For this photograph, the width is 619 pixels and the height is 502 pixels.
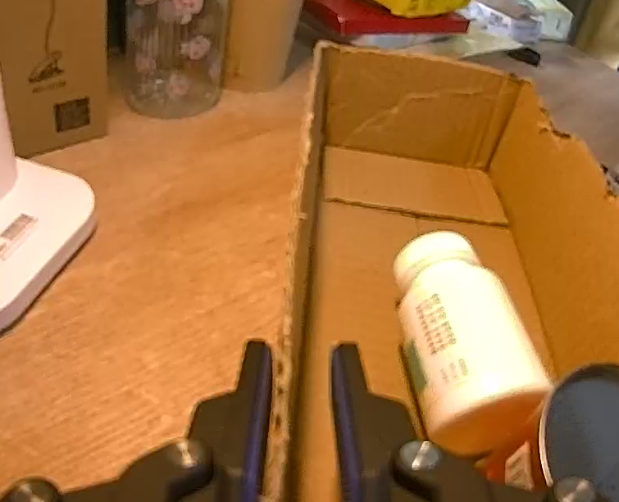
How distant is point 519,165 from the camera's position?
0.257 m

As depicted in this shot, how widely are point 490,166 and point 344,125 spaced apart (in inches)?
3.70

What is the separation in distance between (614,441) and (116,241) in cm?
20.5

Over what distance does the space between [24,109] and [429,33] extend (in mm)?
392

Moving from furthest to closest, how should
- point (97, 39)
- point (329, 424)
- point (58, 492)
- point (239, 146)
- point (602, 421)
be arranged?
point (239, 146) → point (97, 39) → point (329, 424) → point (602, 421) → point (58, 492)

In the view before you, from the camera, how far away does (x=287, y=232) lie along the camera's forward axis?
240 millimetres

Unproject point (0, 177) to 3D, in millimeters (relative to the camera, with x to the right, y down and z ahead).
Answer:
(-141, -33, 197)

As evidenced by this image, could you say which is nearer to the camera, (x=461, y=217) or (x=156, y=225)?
(x=156, y=225)

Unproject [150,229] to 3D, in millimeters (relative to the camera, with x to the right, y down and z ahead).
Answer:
(-73, -10, 225)

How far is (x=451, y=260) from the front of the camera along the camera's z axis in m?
0.180

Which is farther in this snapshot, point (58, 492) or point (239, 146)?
point (239, 146)

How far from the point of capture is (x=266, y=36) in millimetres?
318

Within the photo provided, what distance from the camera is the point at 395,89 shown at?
270mm

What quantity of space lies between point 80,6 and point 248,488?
0.243 m

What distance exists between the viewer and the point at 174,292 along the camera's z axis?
0.200m

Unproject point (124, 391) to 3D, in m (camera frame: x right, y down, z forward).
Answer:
(-0.064, 0.049, 0.162)

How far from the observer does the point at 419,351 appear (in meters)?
0.161

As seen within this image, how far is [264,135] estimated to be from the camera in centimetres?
30.3

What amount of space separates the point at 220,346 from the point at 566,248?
0.153 meters

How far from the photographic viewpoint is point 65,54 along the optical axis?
0.229 m

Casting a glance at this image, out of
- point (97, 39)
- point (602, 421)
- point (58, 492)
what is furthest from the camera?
point (97, 39)

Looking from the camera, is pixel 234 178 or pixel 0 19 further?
pixel 234 178

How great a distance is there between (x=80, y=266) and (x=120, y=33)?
0.767 feet
